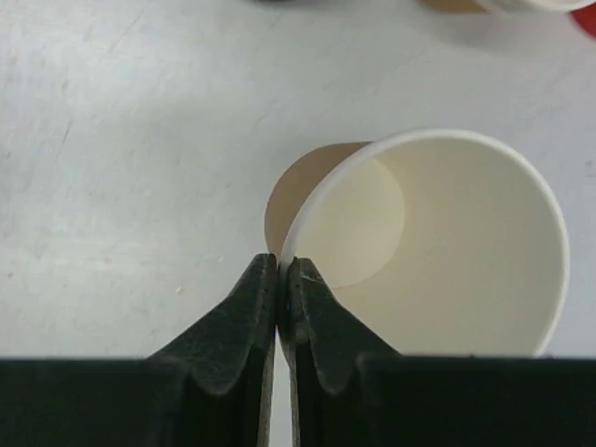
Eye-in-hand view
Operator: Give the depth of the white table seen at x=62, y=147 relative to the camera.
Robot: It's roughly 32.3 centimeters from the lens.
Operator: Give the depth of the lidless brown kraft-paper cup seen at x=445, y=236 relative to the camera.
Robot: It's roughly 20.4 centimeters from the lens.
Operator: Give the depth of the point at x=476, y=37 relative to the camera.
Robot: It's roughly 36.9 centimeters from the lens.
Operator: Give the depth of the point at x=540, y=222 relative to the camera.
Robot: It's roughly 16.3 centimeters from the lens.
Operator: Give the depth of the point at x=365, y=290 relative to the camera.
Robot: It's roughly 23.2 centimeters from the lens.
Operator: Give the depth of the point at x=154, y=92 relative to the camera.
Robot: It's roughly 32.8 centimeters from the lens.
